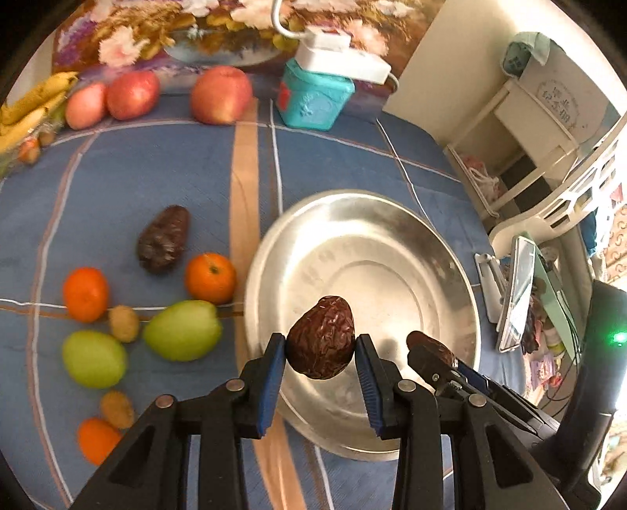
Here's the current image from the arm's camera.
d(the surface at column 455, row 102, the surface at column 499, row 266):
382 millimetres.
the surface at column 313, row 145 observed depth:
263 millimetres.
the surface at column 499, row 266 z distance from camera:
302 millimetres.
sensor-to-surface at column 405, row 316 distance:
220 millimetres.
estimated depth of the surface at column 351, row 205:
213 millimetres.
range to the surface at column 478, row 351:
197 millimetres.
the surface at column 455, row 102 observed depth:
370 millimetres.
depth reading for the surface at column 243, row 172:
206 millimetres.
